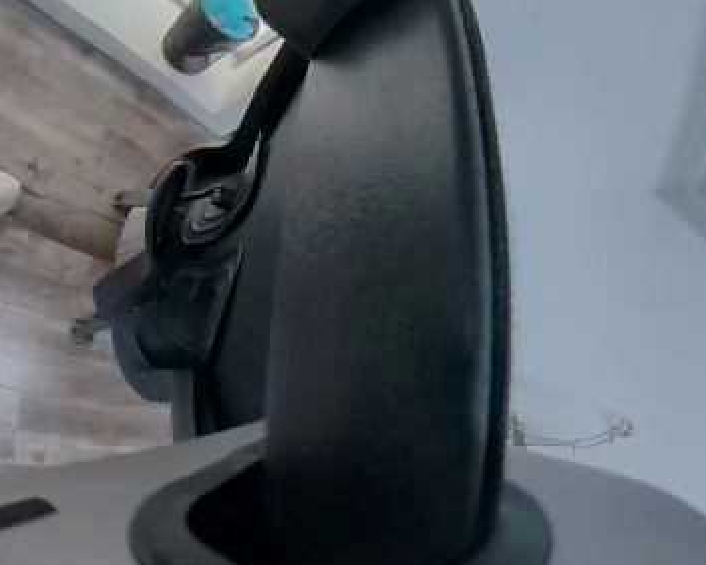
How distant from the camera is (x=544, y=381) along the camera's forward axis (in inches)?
39.19

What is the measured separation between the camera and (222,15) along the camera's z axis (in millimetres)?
644

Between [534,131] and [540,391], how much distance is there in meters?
0.928

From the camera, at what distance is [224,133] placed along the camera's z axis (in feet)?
3.389

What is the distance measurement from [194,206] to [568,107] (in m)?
1.089

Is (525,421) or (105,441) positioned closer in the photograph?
(105,441)

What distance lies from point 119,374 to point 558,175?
1692mm

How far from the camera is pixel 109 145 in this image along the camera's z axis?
0.705m

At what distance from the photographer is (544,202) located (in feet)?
3.821

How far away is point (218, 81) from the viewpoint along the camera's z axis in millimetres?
935

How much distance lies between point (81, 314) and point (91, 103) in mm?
611

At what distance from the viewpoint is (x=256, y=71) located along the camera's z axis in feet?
2.839

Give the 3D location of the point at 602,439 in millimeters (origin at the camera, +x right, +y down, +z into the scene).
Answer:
(855, 541, 803)

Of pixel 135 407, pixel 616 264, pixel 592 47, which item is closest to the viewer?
pixel 592 47

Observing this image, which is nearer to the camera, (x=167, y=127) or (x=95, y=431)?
(x=95, y=431)

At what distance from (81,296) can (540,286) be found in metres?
1.533

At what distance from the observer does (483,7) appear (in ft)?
1.713

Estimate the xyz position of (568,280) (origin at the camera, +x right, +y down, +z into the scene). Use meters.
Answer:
(0.839, -0.006, 1.041)

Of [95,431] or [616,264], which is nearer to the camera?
[95,431]

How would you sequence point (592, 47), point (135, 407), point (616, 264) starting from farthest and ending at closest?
point (616, 264), point (135, 407), point (592, 47)

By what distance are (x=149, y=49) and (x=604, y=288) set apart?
1791mm

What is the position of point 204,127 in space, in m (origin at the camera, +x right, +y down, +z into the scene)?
(-0.554, -0.577, 0.988)

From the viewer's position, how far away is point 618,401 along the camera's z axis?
0.829 meters
